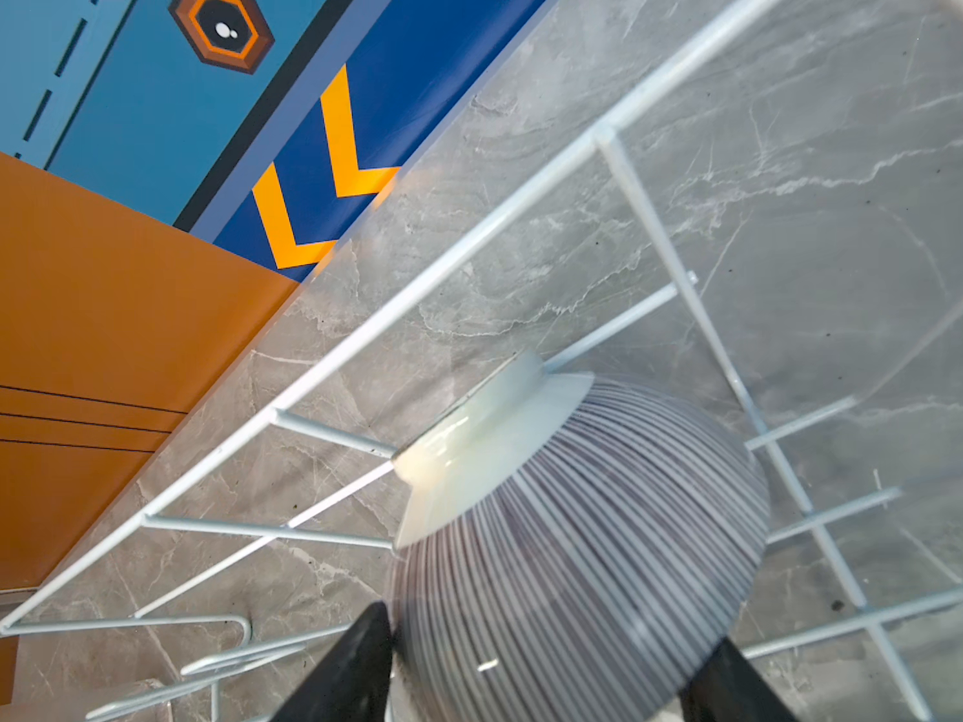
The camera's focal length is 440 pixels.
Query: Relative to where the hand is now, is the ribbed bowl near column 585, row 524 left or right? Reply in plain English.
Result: Right, judging by the image.
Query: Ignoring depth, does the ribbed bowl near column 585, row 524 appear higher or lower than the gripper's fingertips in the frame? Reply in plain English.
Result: The ribbed bowl near column 585, row 524 is higher in the frame.
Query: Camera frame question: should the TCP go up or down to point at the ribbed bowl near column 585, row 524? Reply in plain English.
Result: Up.
